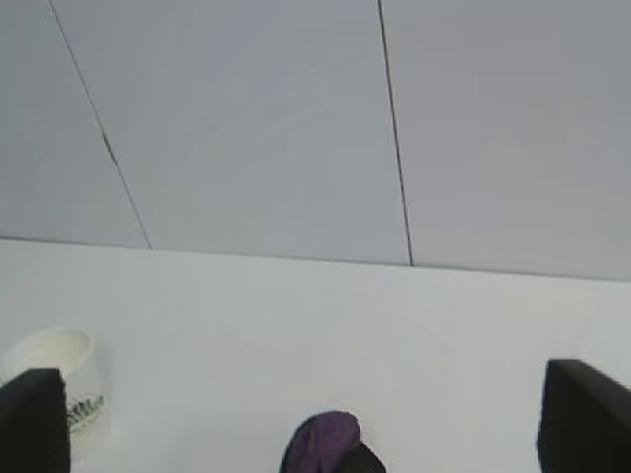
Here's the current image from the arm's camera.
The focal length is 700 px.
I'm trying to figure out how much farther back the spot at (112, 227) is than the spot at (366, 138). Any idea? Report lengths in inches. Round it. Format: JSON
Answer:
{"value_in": 8}
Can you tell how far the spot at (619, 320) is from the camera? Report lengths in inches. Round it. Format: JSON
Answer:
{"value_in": 29}
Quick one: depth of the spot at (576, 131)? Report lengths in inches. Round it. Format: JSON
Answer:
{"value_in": 27}
